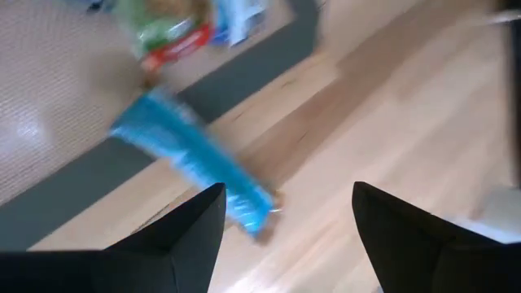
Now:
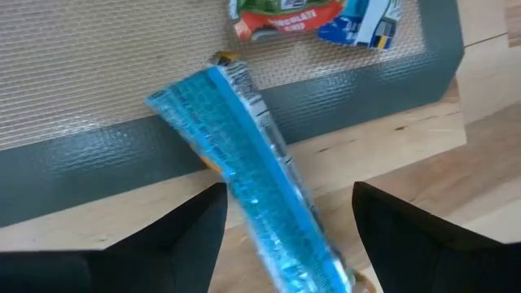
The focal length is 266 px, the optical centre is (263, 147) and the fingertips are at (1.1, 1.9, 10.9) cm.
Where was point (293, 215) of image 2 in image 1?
[227, 169]
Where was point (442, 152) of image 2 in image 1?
[321, 89]
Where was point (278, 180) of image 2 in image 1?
[211, 151]
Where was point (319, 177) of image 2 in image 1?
[237, 137]
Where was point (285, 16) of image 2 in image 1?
[176, 44]
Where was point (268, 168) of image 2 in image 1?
[201, 148]
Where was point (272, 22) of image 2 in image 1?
[169, 51]
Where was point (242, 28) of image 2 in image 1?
[151, 62]
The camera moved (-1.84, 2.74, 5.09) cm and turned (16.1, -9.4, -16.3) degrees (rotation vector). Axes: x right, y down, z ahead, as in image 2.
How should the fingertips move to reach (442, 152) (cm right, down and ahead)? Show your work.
Same point in image 1: (321, 89)
Lens distortion: small
Corrected for the turn = (321, 89) rotated by (-16.1, 9.4, 16.3) degrees = (372, 188)
Shift in x = 372 - 442 = -70 px
Pixels from centre = 372 - 263 = 109 px
Depth = (focal length × move right - pixels from centre × move ahead) / shift = (266 × (-1.84) - 109 × 5.09) / (-70) = (-489.44 - 554.81) / (-70) = -1044.25 / (-70) = 14.9 cm
Right of the camera = (x - centre x) × depth / focal length = (442 - 263) × 14.9 / 266 = 10.0 cm
Down from the camera = (y - centre y) × depth / focal length = (152 - 147) × 14.9 / 266 = 0.3 cm
Offset = (right, down, depth) - fingertips = (10.0, 0.3, 14.9) - (1.1, 1.9, 10.9) = (8.9, -1.6, 4.0) cm
Between the fingers? no
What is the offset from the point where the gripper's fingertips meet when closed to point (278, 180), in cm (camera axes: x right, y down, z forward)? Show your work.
Same point in image 1: (211, 151)
Lens distortion: small
Corrected for the turn = (211, 151) rotated by (-16.1, 9.4, 16.3) degrees = (244, 217)
Shift in y = 217 - 180 = 37 px
Pixels from centre = 217 - 147 = 70 px
Depth = (focal length × move down - pixels from centre × move ahead) / shift = (266 × 2.74 - 70 × 5.09) / 37 = (728.84 - 356.3) / 37 = 372.54 / 37 = 10.1 cm
Right of the camera = (x - centre x) × depth / focal length = (278 - 263) × 10.1 / 266 = 0.6 cm
Down from the camera = (y - centre y) × depth / focal length = (180 - 147) × 10.1 / 266 = 1.3 cm
Offset = (right, down, depth) - fingertips = (0.6, 1.3, 10.1) - (1.1, 1.9, 10.9) = (-0.5, -0.6, -0.8) cm
Between the fingers? yes
